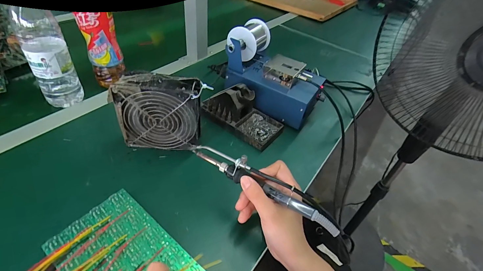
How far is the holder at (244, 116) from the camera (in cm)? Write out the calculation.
Opposite edges: (217, 92), (270, 144)
Real size parallel to the image plane ≈ 13.8 cm
Size in the image = √((270 - 217)² + (144 - 92)²) = 74 px
Focal length ≈ 250 px
Distance from the camera = focal length × real size / size in the image = 250 × 13.8 / 74 = 46.6 cm
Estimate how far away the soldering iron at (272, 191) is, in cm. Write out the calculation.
Opposite edges: (202, 146), (344, 234)
Real size parallel to the image plane ≈ 20.4 cm
Size in the image = √((344 - 202)² + (234 - 146)²) = 167 px
Distance from the camera = focal length × real size / size in the image = 250 × 20.4 / 167 = 30.5 cm
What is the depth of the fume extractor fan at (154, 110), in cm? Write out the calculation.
Opposite edges: (108, 89), (213, 89)
Real size parallel to the image plane ≈ 16.6 cm
Size in the image = 213 - 108 = 105 px
Distance from the camera = focal length × real size / size in the image = 250 × 16.6 / 105 = 39.5 cm
